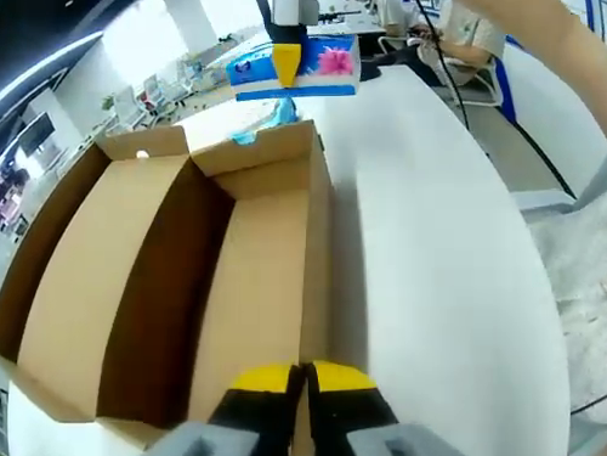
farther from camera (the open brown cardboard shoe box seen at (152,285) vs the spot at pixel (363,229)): spot at pixel (363,229)
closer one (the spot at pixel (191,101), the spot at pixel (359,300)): spot at pixel (359,300)
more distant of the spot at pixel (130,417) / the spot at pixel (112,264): spot at pixel (112,264)
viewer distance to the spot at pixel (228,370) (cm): 19.0
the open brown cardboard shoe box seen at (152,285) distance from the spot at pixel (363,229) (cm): 20.8
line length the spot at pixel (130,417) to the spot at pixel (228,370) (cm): 10.1
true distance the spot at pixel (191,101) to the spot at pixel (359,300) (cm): 421.5
